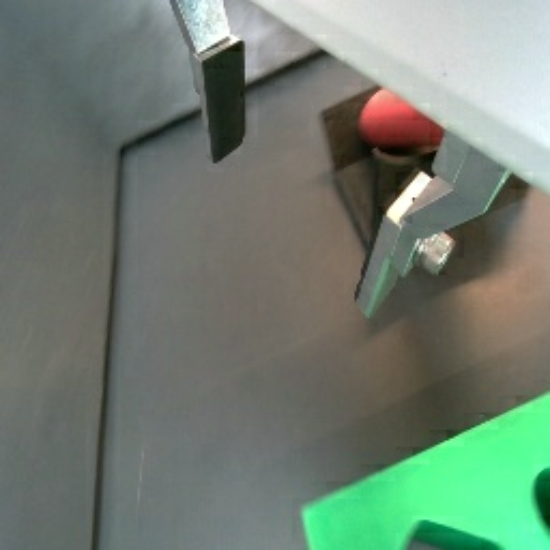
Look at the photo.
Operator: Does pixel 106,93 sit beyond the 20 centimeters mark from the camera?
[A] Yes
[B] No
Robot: [A] Yes
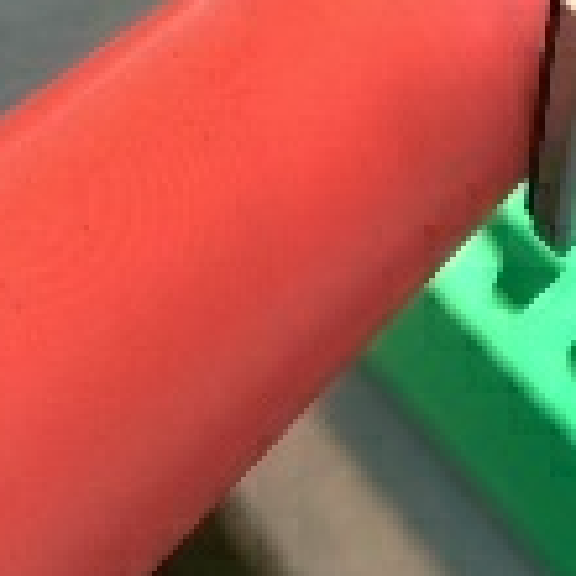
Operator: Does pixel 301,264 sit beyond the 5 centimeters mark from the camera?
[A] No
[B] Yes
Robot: [B] Yes
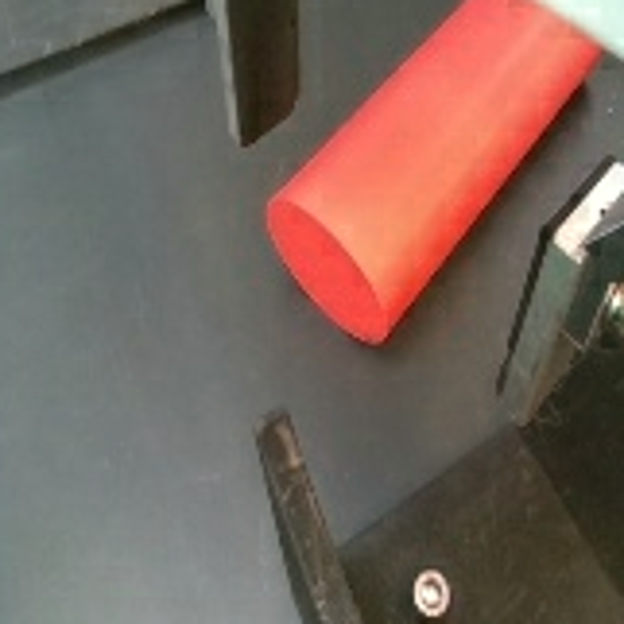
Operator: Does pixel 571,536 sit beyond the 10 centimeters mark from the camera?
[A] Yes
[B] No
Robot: [A] Yes
